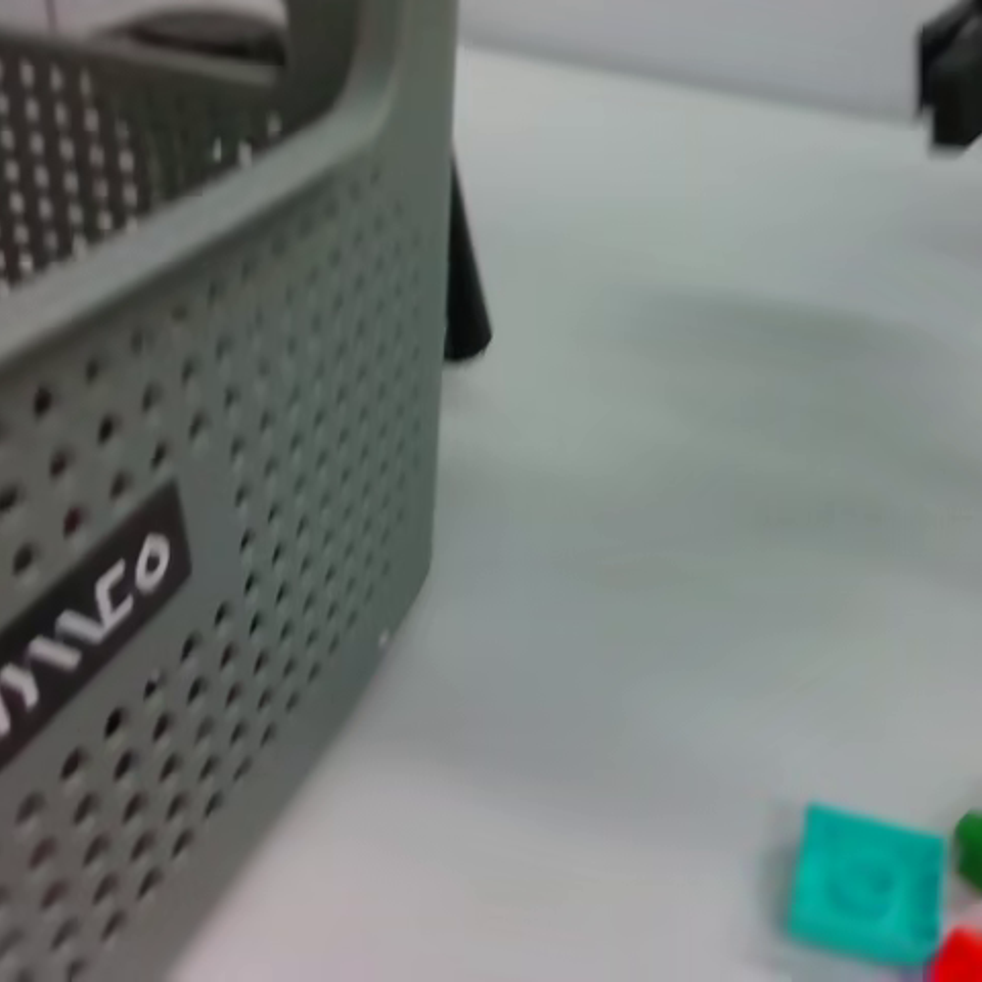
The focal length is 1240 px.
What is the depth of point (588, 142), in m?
0.702
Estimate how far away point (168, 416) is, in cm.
19.6
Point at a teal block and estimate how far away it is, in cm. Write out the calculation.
Location: (866, 890)
Opposite edges: (796, 873), (939, 901)
Size in pixels = √((939 - 796)² + (901 - 873)²) = 146 px
True size ≈ 3.1 cm
Distance = focal length × true size / size in pixels = 1240 × 3.1 / 146 = 26.3 cm
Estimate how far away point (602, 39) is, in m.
0.818
